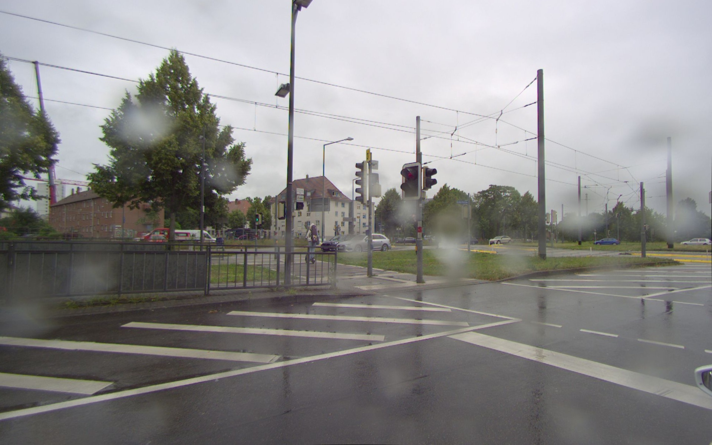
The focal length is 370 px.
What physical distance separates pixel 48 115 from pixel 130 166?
6042 mm

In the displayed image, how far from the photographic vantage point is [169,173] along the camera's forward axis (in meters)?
28.1

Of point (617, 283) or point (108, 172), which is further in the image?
point (108, 172)

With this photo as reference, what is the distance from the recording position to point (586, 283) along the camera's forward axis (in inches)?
378

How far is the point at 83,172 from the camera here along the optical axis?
25.3 metres

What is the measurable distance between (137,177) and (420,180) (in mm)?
23450

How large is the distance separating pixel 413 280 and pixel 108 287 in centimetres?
692

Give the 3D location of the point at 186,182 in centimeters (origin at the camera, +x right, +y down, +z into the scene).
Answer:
(-1265, -302, 2686)

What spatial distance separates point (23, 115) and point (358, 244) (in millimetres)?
22531

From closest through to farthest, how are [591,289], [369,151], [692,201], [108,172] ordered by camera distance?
[591,289], [369,151], [108,172], [692,201]

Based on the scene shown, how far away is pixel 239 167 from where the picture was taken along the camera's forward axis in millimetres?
28961

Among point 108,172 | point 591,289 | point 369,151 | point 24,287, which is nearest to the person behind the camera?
point 24,287

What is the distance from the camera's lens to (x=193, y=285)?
22.9 feet

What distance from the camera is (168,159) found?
80.4 feet

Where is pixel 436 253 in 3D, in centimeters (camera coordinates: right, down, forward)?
(476, 166, 2240)

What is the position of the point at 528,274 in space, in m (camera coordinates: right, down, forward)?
(5.18, 1.45, 11.16)

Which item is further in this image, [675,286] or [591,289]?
[675,286]

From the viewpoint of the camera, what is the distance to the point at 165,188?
89.9 ft

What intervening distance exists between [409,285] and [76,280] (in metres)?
6.81

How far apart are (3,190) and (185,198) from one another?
11.2 m

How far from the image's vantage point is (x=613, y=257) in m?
14.9

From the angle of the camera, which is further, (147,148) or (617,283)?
(147,148)

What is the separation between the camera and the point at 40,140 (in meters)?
22.4
